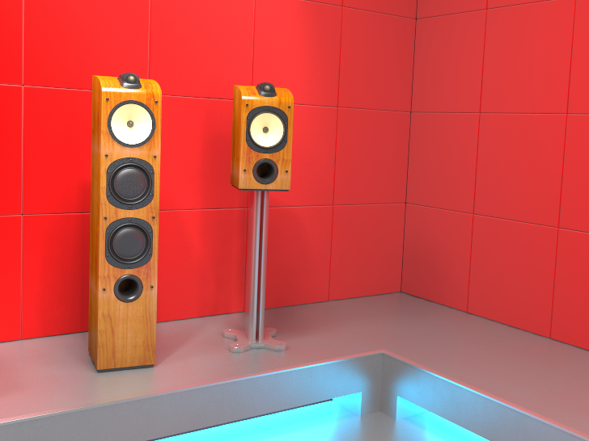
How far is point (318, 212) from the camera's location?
3619 mm

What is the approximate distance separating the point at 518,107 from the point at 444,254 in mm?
864

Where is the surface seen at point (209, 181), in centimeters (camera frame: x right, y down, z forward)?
(-38, -18, 326)

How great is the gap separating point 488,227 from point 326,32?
4.07 ft

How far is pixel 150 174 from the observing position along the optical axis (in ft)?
8.31

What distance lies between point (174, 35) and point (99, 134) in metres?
0.79

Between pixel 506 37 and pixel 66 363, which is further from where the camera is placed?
pixel 506 37

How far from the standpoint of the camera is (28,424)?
7.11ft

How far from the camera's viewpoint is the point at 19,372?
2.54 meters

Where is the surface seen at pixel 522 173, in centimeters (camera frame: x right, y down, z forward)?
(105, -22, 326)

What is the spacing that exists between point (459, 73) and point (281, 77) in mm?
913

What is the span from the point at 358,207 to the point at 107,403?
184 centimetres

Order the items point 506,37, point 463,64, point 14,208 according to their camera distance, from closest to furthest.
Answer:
point 14,208 < point 506,37 < point 463,64

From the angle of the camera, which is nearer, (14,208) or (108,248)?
(108,248)

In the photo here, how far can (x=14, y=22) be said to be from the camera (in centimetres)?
273

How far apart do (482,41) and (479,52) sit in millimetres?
56

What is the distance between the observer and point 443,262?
371 cm

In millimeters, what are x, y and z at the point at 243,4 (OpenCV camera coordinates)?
(-229, -983, 3239)

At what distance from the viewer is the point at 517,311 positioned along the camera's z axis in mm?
3321

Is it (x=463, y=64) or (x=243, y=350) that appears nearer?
(x=243, y=350)

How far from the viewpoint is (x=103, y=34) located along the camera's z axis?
2.92m

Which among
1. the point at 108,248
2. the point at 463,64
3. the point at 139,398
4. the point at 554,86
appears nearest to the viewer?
the point at 139,398

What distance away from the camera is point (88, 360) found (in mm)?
2689
